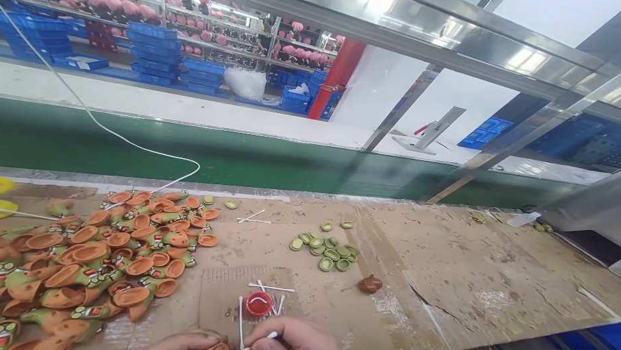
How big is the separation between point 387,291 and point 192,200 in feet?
1.482

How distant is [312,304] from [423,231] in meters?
0.427

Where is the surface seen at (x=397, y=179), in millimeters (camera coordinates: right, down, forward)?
(545, 46, 1465)

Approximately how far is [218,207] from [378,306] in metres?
0.392

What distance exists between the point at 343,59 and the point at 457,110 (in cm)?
93.2

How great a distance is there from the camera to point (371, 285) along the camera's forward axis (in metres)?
0.374

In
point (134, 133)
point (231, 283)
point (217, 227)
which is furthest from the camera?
point (134, 133)

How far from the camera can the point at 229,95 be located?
10.605 feet

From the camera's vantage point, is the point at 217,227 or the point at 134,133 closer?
the point at 217,227

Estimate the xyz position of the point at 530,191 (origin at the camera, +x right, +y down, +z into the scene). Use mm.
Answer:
(1473, 164, 1671)

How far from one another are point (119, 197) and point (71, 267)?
0.187 metres

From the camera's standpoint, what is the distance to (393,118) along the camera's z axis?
3.082ft

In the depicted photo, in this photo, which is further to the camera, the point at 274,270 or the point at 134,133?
the point at 134,133

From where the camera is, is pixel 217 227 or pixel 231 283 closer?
pixel 231 283

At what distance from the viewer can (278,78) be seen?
4966 millimetres

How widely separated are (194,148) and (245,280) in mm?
530

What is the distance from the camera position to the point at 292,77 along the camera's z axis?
527.1cm

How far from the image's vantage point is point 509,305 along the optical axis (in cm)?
48.7

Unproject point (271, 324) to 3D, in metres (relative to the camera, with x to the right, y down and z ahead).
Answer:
(-0.035, 0.180, 0.173)

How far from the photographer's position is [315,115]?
2064 millimetres

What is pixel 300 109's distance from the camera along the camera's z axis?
3.511 metres

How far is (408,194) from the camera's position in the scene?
5.464ft

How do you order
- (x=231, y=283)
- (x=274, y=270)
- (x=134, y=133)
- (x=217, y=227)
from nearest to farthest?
(x=231, y=283)
(x=274, y=270)
(x=217, y=227)
(x=134, y=133)
